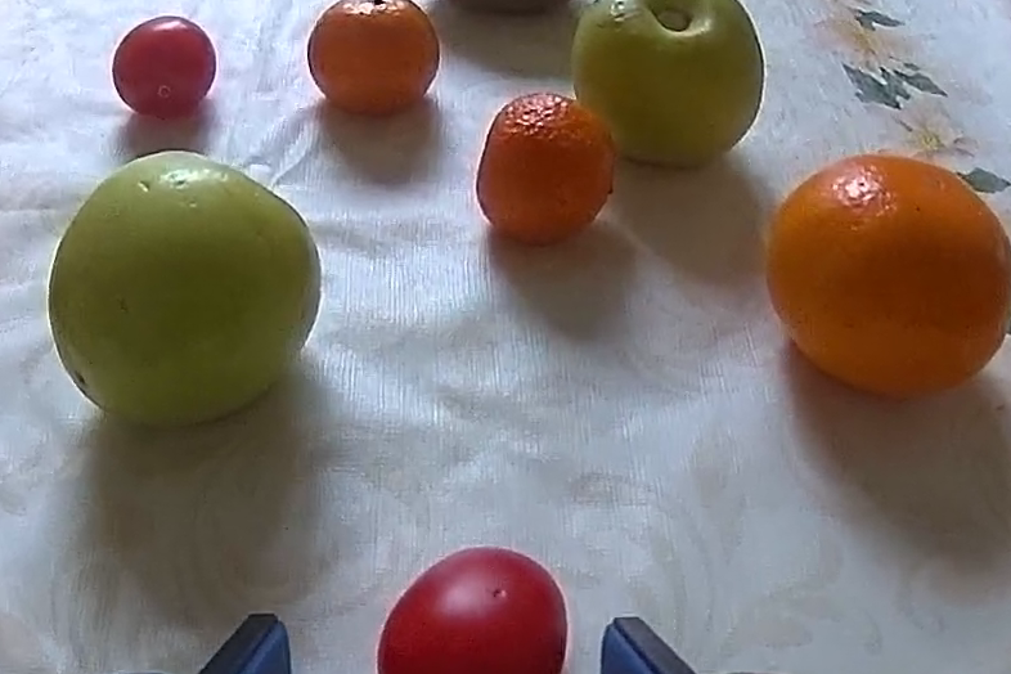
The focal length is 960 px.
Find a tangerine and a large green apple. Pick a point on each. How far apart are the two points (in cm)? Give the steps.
Tangerine: pixel (888, 266), depth ~ 17.8 cm
Large green apple: pixel (180, 278), depth ~ 16.6 cm
Gap across the image ~ 13.7 cm
Depth gap = 17.8 - 16.6 = 1.2 cm
Straight-line distance = sqrt(gap across the image**2 + depth gap**2) = sqrt(13.7**2 + 1.2**2) = 13.8 cm
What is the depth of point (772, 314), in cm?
21.6
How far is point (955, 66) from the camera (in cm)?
28.8
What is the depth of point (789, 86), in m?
0.277
